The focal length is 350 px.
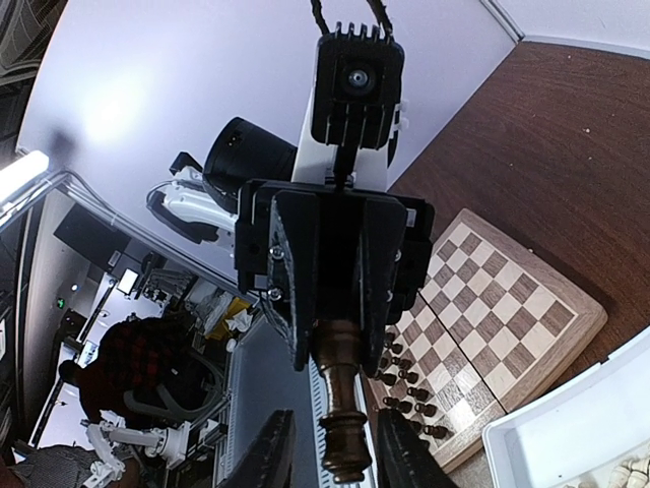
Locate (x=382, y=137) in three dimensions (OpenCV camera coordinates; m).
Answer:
(0.023, -0.045, 0.145)

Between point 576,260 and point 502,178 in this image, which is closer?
point 576,260

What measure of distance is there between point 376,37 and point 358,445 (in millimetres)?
139

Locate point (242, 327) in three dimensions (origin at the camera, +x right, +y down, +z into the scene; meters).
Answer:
(-0.296, 0.290, 1.110)

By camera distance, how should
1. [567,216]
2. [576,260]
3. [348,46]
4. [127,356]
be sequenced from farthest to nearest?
[127,356]
[567,216]
[576,260]
[348,46]

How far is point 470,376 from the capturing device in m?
0.349

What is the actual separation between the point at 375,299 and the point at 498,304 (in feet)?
1.064

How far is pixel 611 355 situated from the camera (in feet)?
0.710

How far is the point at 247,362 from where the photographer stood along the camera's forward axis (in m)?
0.959

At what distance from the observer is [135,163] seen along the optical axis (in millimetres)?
728

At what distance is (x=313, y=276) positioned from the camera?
0.380ft

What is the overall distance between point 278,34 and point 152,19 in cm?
28.5

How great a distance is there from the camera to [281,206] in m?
0.142

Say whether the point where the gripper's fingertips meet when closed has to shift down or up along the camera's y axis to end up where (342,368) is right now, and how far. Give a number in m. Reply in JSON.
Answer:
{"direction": "up", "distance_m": 0.018}

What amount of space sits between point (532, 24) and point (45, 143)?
1.214m

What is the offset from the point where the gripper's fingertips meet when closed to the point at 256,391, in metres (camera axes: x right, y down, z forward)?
(-0.190, 0.328, 0.716)

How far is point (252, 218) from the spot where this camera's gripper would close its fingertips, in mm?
113

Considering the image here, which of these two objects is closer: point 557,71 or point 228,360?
point 557,71

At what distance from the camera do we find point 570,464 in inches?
8.57

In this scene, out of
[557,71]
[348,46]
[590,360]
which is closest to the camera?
[348,46]

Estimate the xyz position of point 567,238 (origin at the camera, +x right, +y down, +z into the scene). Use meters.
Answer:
(0.290, -0.004, 0.354)

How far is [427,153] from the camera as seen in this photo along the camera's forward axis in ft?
2.429

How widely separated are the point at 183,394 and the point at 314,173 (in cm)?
167.4

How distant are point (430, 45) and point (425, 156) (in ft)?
0.876

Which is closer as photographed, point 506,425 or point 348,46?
point 348,46

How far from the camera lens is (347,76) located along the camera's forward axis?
0.423ft

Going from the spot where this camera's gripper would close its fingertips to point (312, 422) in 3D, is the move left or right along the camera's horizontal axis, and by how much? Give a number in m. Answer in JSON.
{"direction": "left", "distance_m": 0.035}
